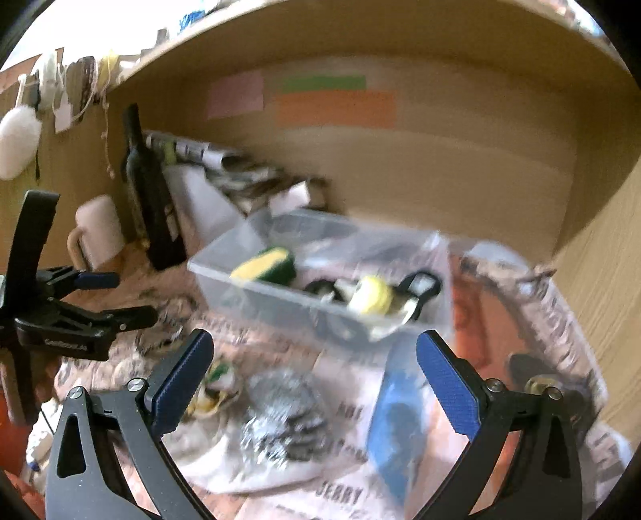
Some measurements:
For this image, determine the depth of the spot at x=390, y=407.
Roughly 7.0 in
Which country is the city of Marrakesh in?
Marrakesh is in Morocco.
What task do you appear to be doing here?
Possibly sorting items into a clear bin
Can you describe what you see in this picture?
A wooden-walled nook holds a clear plastic bin with a few items in it, surrounded by a dark bottle, a mug, a silvery crumpled bundle and printed papers, with black gripper jaws in the foreground.
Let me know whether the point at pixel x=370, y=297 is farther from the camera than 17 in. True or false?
False
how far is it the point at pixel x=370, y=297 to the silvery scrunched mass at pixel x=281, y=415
Roughly 5.3 in
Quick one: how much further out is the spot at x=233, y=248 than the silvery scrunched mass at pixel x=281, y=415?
Roughly 6.4 in
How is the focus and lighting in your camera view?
Fairly bright, with soft focus in places
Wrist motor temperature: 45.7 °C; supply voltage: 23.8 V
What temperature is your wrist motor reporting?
My wrist motor is reporting 45.7 °C.
